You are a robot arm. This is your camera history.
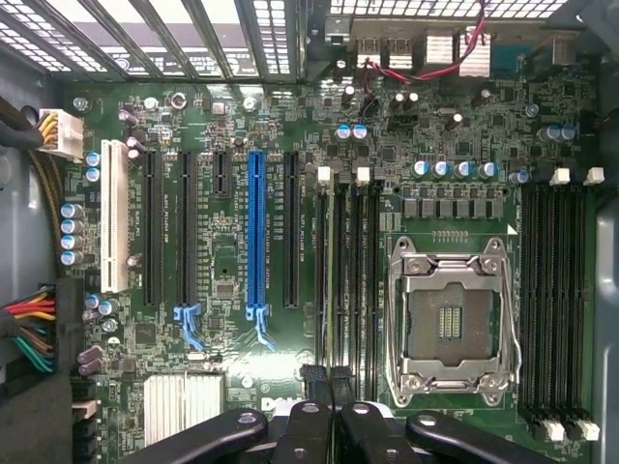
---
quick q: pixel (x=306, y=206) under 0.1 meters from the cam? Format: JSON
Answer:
{"answer": false}
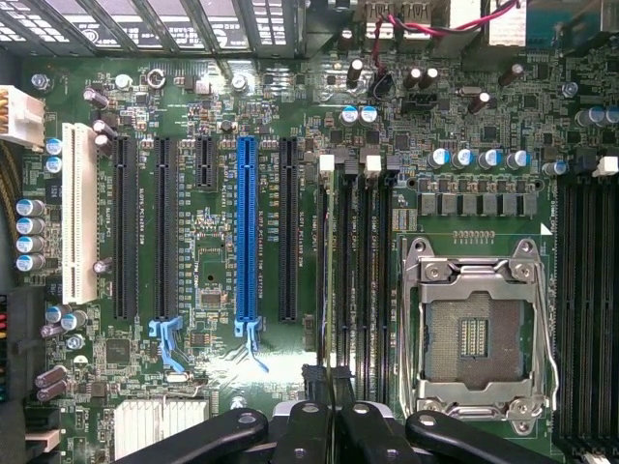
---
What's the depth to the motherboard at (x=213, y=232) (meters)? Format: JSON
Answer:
{"answer_m": 0.194}
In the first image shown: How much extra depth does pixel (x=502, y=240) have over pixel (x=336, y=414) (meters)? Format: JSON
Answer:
{"answer_m": 0.129}
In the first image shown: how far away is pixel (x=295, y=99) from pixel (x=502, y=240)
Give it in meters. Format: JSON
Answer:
{"answer_m": 0.151}
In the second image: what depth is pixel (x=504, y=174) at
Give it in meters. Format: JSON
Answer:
{"answer_m": 0.196}
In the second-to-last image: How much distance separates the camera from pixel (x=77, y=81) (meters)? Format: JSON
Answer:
{"answer_m": 0.224}
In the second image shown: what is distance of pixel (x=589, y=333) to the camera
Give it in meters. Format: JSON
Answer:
{"answer_m": 0.196}
